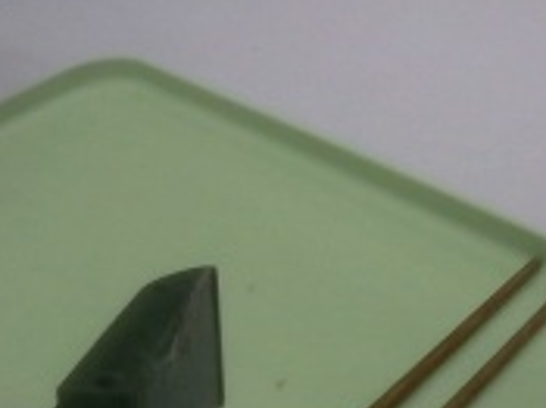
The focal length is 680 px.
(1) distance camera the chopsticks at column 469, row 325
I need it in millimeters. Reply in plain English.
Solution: From the lens, the chopsticks at column 469, row 325 is about 234 millimeters away.
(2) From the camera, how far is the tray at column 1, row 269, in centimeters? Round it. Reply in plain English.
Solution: From where the picture was taken, the tray at column 1, row 269 is about 30 centimeters away.
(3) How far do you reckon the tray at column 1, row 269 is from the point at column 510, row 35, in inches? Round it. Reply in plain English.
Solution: The tray at column 1, row 269 and the point at column 510, row 35 are 12 inches apart.
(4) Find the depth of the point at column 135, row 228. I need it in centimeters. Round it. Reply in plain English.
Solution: The point at column 135, row 228 lies at roughly 31 centimeters from the camera.
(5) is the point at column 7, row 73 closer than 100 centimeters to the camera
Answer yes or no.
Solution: yes
